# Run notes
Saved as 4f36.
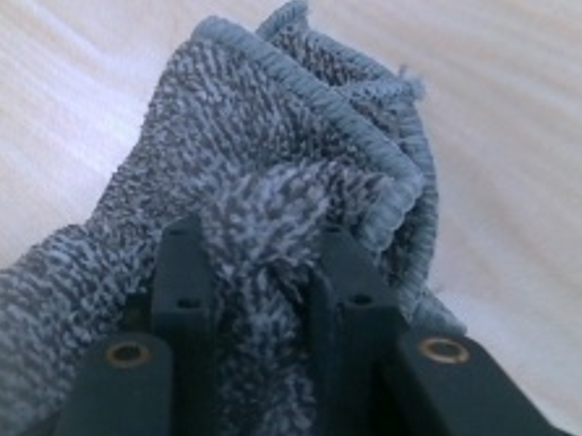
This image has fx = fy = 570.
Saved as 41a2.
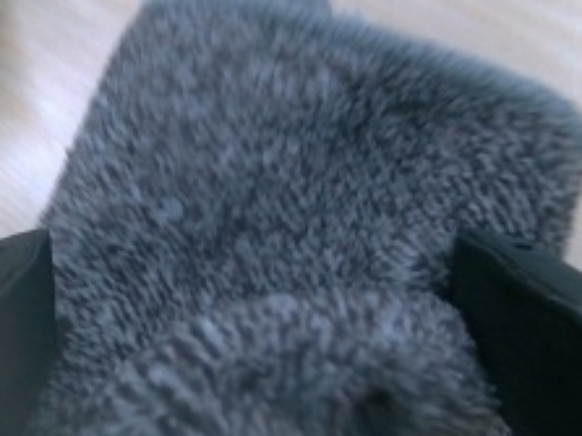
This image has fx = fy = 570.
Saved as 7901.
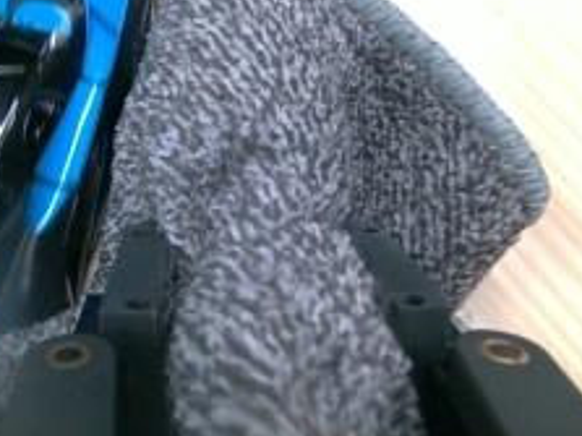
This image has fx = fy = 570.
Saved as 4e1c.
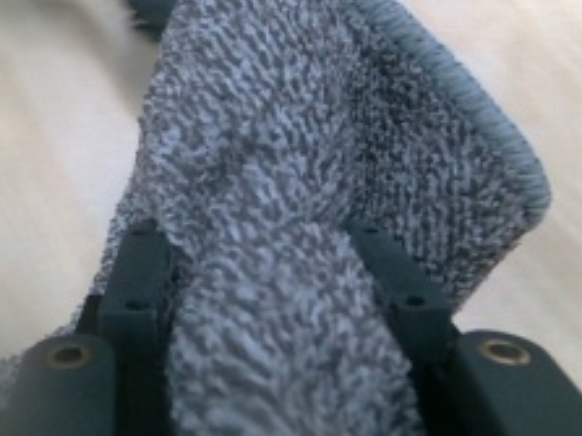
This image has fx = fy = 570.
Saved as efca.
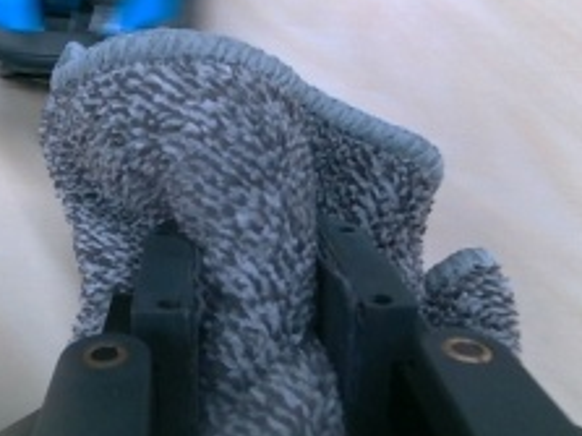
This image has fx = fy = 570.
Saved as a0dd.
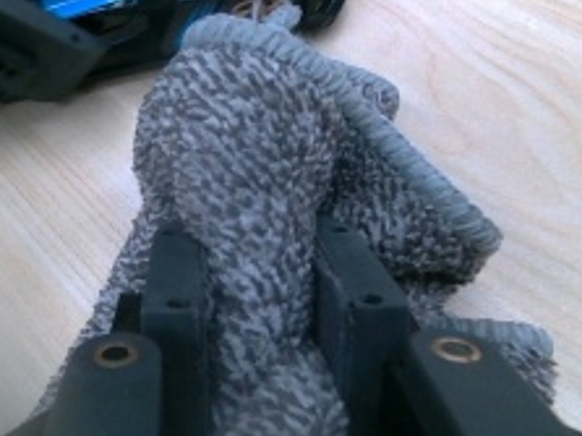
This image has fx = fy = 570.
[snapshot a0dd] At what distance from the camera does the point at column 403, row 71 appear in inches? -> Approximately 6.3 in
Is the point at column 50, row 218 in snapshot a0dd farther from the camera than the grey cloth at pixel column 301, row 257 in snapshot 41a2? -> Yes
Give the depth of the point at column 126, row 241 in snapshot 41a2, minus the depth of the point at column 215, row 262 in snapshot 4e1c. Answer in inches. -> 0.9 in
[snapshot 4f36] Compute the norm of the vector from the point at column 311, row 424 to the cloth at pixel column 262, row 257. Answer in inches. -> Approximately 1.1 in
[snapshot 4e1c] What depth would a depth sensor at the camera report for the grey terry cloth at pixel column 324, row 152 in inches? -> Approximately 3.9 in
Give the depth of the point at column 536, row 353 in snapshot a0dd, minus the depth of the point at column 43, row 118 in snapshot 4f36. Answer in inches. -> -2.6 in
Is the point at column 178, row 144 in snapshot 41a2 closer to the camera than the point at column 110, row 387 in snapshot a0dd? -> No
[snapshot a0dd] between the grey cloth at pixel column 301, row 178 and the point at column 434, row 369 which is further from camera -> The grey cloth at pixel column 301, row 178
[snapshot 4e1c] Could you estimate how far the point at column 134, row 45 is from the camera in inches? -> Approximately 7.1 in
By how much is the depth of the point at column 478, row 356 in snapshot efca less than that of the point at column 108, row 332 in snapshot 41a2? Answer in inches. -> 0.9 in
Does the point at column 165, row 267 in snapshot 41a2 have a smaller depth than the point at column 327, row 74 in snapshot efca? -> Yes
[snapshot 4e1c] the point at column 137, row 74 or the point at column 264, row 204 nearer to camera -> The point at column 264, row 204
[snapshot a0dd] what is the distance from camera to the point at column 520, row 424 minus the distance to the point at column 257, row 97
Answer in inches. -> Approximately -1.2 in
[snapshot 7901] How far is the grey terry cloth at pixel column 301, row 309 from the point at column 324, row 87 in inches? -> Approximately 1.7 in
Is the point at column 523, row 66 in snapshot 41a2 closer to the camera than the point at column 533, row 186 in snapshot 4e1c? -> No
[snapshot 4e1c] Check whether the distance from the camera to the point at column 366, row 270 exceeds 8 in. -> No
